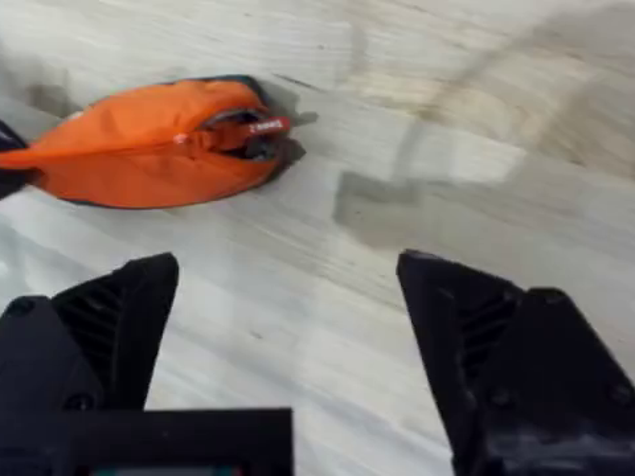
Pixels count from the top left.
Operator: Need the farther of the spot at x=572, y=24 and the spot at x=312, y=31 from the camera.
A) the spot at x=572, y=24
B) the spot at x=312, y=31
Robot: B
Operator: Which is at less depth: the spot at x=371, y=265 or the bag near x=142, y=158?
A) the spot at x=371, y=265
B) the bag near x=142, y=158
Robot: B
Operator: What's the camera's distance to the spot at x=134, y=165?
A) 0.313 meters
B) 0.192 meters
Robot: A
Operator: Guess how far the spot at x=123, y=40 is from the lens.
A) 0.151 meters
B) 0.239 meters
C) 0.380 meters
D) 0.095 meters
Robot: C
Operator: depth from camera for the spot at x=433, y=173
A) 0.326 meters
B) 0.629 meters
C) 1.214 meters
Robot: A
